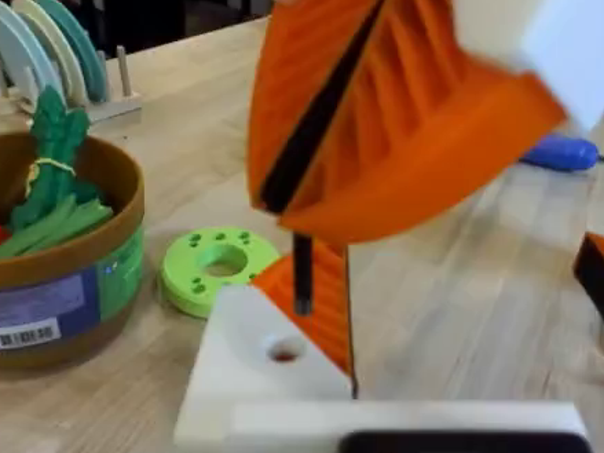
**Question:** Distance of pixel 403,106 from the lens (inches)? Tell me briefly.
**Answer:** The camera is separated from pixel 403,106 by 4.4 inches.

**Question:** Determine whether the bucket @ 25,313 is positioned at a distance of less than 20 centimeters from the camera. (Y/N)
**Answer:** N

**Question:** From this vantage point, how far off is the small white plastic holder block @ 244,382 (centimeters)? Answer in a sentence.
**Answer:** The distance between the lens and the small white plastic holder block @ 244,382 is 7.9 centimeters.

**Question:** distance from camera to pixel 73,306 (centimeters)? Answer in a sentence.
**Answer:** From the viewpoint of this photo, pixel 73,306 is 29.5 centimeters away.

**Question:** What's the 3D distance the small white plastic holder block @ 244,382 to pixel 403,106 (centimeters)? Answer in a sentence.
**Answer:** Pixel 403,106 lies at a distance from the small white plastic holder block @ 244,382 of about 6.8 centimeters.

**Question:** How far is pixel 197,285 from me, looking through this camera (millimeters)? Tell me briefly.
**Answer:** The camera is separated from pixel 197,285 by 367 millimeters.

